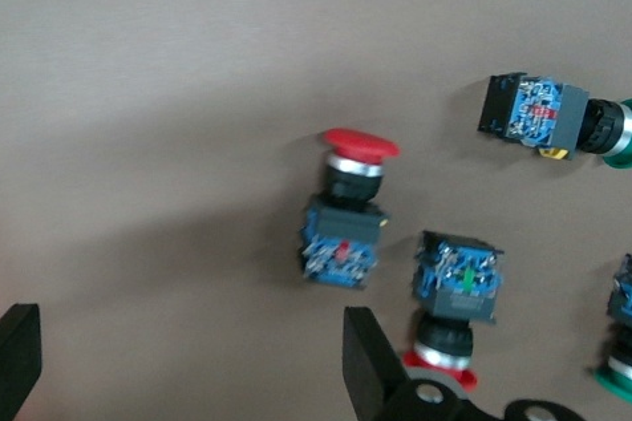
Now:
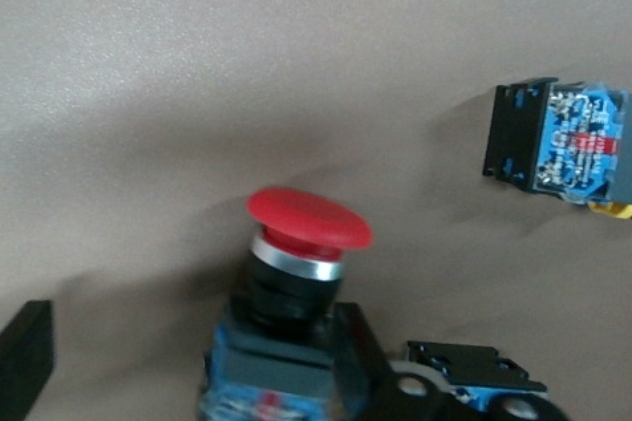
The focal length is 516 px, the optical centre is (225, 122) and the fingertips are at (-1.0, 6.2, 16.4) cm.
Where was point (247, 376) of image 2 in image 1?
[331, 232]
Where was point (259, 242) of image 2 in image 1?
[331, 158]
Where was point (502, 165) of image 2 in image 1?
[490, 123]
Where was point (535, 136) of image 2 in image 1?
[510, 105]
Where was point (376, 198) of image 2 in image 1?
[407, 140]
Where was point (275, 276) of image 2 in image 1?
[343, 176]
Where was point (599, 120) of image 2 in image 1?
[547, 98]
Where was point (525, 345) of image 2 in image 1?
[497, 237]
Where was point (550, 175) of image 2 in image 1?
[516, 129]
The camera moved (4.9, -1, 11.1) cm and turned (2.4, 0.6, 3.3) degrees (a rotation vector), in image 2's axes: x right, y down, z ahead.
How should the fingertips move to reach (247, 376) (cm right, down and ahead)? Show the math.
Same point in image 1: (331, 232)
Lens distortion: small
Corrected for the turn = (331, 232) rotated by (-2.4, -0.6, -3.3) degrees = (333, 248)
Shift in y = 248 - 376 = -128 px
Pixels from centre = 248 - 122 = 126 px
Depth = (focal length * move down - pixels from centre * move ahead) / shift = (516 * (-1) - 126 * 11.1) / (-128) = (-516 - 1398.6) / (-128) = -1914.6 / (-128) = 15.0 cm
Right of the camera = (x - centre x) * depth / focal length = (247 - 225) * 15.0 / 516 = 0.6 cm
Down from the camera = (y - centre y) * depth / focal length = (376 - 122) * 15.0 / 516 = 7.4 cm
From the fingertips = (right, down, depth) - fingertips = (0.6, 7.4, 15.0) - (-1.0, 6.2, 16.4) = (1.6, 1.2, -1.4) cm
Between the fingers? maybe
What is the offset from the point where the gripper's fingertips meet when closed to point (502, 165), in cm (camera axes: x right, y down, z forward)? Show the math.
Same point in image 1: (490, 123)
Lens distortion: small
Corrected for the turn = (490, 123) rotated by (-2.4, -0.6, -3.3) degrees = (484, 130)
Shift in y = 130 - 165 = -35 px
Pixels from centre = 130 - 122 = 8 px
Depth = (focal length * move down - pixels from centre * move ahead) / shift = (516 * (-1) - 8 * 11.1) / (-35) = (-516 - 88.8) / (-35) = -604.8 / (-35) = 17.3 cm
Right of the camera = (x - centre x) * depth / focal length = (502 - 225) * 17.3 / 516 = 9.3 cm
Down from the camera = (y - centre y) * depth / focal length = (165 - 122) * 17.3 / 516 = 1.4 cm
From the fingertips = (right, down, depth) - fingertips = (9.3, 1.4, 17.3) - (-1.0, 6.2, 16.4) = (10.3, -4.8, 0.9) cm
Between the fingers? no
